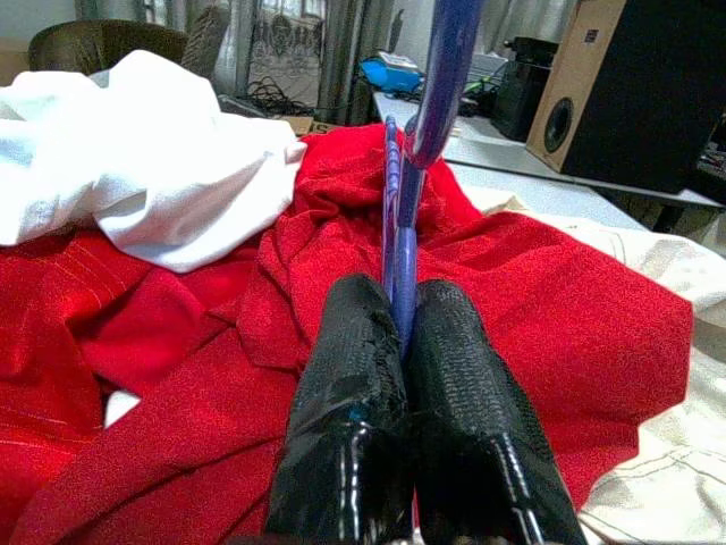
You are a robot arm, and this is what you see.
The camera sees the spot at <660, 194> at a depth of 38 in.
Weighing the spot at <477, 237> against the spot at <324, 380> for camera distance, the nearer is the spot at <324, 380>.
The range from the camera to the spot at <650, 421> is 11 in.
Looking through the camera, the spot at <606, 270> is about 10 in away.
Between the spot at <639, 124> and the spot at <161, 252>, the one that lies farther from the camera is the spot at <639, 124>.
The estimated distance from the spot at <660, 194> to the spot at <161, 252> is 41 in.
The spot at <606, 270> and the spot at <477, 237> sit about 3 in from each other.
